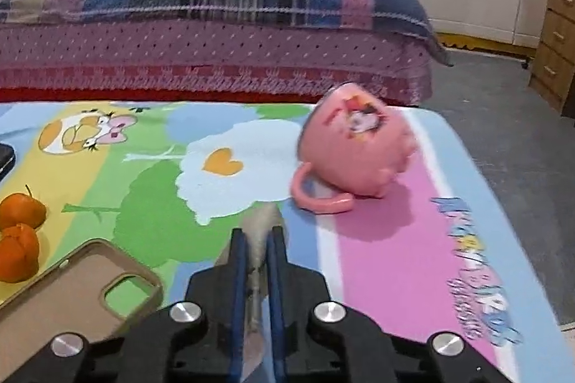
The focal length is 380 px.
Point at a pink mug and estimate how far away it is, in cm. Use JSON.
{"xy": [354, 141], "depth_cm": 26.6}
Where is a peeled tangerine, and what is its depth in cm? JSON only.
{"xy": [19, 208], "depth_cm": 25.5}
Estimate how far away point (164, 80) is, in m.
1.090
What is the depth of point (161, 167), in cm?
33.0
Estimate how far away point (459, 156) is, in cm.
34.2
